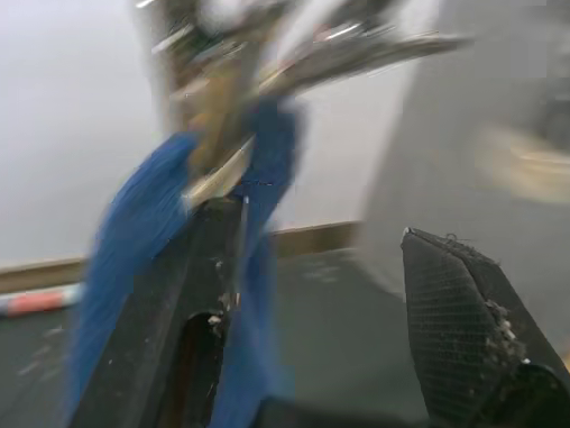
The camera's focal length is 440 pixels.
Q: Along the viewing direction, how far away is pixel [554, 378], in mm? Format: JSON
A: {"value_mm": 61}
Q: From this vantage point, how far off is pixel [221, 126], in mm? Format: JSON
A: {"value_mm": 92}
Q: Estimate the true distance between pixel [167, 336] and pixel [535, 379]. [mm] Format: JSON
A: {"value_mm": 52}
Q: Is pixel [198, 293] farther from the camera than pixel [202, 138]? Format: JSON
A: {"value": false}
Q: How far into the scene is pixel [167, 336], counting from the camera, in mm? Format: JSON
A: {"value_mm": 61}
